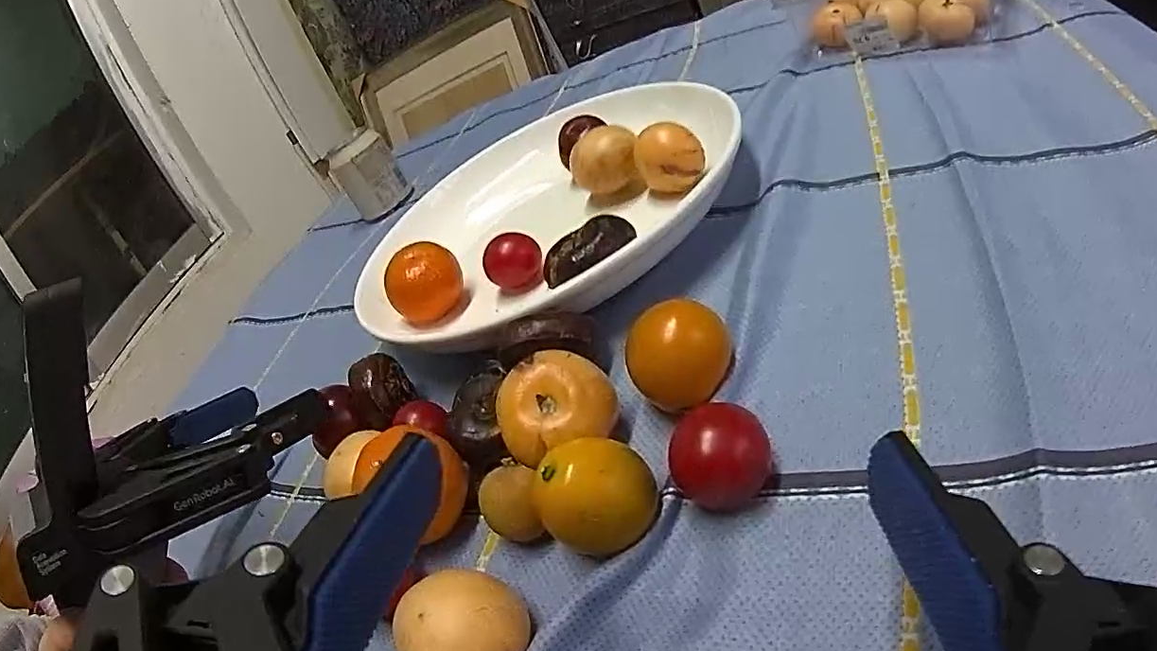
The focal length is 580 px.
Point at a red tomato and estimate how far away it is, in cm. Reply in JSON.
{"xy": [720, 454], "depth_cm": 16.0}
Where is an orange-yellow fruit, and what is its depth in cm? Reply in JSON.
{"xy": [597, 495], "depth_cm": 16.0}
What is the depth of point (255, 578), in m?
0.063
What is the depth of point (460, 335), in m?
0.241
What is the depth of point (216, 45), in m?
1.154
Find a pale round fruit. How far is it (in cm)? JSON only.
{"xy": [462, 637], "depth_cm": 14.0}
